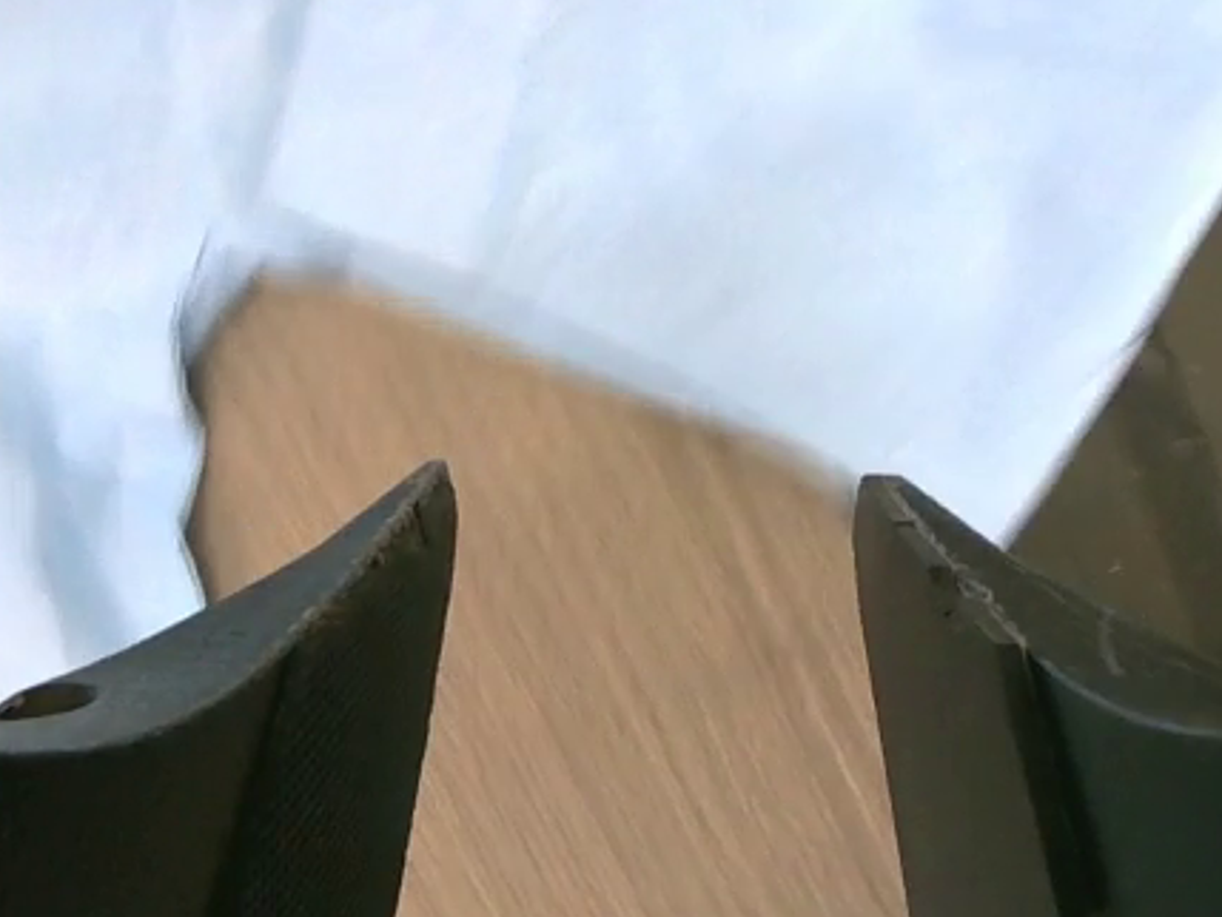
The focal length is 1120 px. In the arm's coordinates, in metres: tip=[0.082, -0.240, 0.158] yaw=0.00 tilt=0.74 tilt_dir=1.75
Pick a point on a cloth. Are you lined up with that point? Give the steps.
Cloth: pixel (613, 12)
Where the gripper would land if lowered straight down: (760, 337)
Error right in the picture ≈ -0.037 m
Error up in the picture ≈ 0.083 m
Picture right, in the arm's axes = (cos(yaw), sin(yaw)) = (cos(0.00), sin(0.00)) = (1.000, 0.000)
Picture up, in the arm's axes = (-sin(yaw), cos(yaw)) = (0.000, 1.000)
Move = error right × picture right + error up × picture up = -0.037 × (1.000, 0.000) + 0.083 × (0.000, 1.000) = (-0.037, 0.083) m
Target = tip + move = (0.082, -0.240) + (-0.037, 0.083) = (0.045, -0.157) m
Length of the move = √((-0.037)² + 0.083²) = 0.091 m
Lined up (within 0.02 m)? 0.091 ≥ 0.02, so no
